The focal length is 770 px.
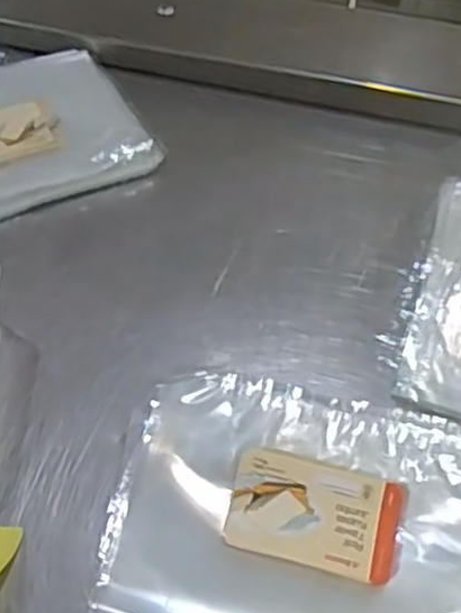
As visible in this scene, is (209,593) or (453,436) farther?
(453,436)

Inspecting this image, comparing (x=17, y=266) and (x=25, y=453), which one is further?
(x=17, y=266)

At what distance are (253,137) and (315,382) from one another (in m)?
0.374

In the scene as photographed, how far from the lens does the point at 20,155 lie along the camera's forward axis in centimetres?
90.8

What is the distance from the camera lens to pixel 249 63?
1091 millimetres

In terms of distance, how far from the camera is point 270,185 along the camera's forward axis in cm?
95.0

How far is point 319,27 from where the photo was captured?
1127mm

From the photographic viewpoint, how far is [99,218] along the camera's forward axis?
88.1cm

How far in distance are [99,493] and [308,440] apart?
0.186 meters

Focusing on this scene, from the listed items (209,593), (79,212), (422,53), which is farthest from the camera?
(422,53)

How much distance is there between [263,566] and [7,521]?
0.720 feet

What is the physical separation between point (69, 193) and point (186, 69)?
277 mm

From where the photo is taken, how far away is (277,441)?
653 millimetres

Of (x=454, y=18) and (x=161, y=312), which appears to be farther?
(x=454, y=18)

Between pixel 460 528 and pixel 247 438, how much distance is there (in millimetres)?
182

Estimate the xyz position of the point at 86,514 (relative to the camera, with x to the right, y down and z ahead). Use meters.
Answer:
(-0.124, 0.181, 0.646)

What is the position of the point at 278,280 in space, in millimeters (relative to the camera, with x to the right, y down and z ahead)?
(48, -25, 850)

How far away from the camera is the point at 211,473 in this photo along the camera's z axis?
634mm

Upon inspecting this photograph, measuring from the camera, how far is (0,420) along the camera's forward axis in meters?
0.695

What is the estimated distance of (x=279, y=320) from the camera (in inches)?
31.79

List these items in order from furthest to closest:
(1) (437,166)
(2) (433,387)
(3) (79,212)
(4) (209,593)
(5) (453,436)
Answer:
(1) (437,166), (3) (79,212), (2) (433,387), (5) (453,436), (4) (209,593)

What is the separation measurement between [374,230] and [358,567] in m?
0.431

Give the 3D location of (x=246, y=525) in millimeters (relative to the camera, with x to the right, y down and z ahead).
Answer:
(14, 178, 617)
